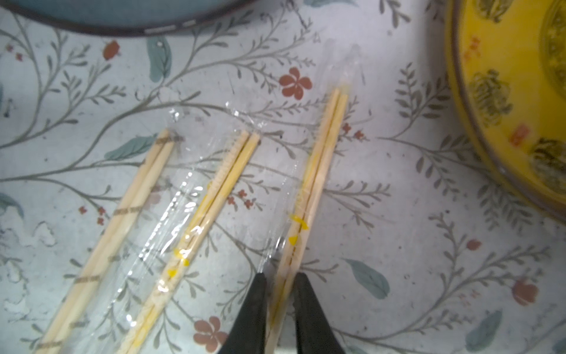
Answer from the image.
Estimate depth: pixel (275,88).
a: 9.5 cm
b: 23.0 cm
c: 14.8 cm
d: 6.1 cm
a: 9.5 cm

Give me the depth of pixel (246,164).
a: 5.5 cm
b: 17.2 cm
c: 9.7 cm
c: 9.7 cm

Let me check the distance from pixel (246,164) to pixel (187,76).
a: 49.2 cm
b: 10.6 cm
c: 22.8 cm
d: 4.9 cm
d: 4.9 cm

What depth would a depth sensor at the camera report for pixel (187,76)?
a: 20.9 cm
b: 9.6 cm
b: 9.6 cm

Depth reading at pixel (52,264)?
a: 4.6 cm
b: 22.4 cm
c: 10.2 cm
c: 10.2 cm

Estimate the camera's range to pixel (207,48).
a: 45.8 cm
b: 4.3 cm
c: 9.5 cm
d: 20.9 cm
c: 9.5 cm

